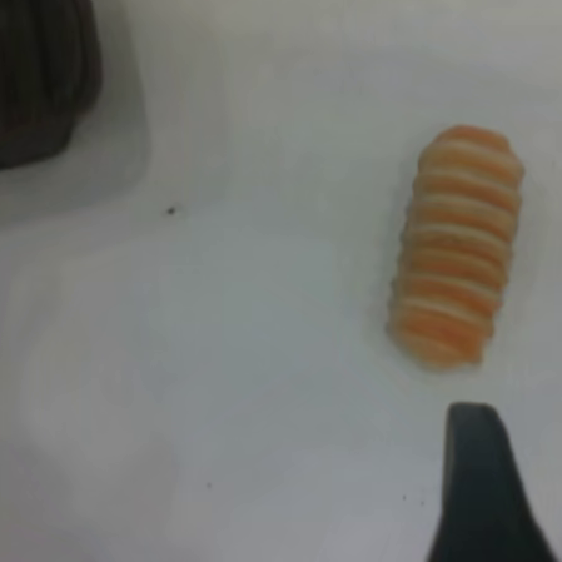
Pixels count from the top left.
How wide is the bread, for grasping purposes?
about 2.5 inches
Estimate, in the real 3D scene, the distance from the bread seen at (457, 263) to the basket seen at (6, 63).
about 11.9 inches
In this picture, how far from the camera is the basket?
about 18.7 inches
